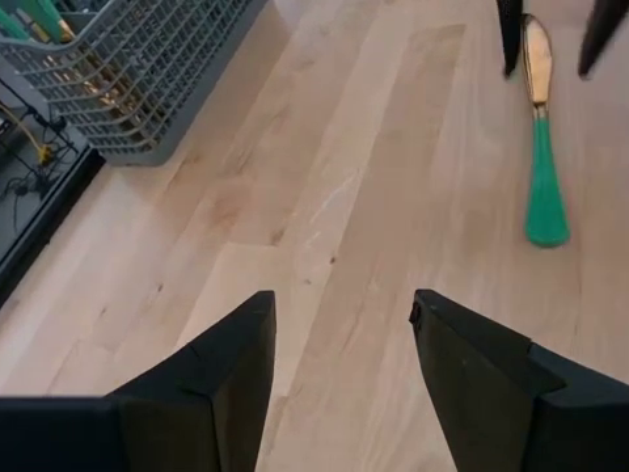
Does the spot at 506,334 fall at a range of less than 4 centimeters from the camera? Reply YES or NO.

NO

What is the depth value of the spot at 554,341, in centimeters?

21.4 centimeters

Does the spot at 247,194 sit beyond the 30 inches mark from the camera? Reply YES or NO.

NO

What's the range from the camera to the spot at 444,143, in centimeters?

31.3 centimeters

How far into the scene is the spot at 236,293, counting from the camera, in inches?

11.7 inches

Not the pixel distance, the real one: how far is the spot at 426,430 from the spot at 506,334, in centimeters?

15.4 centimeters

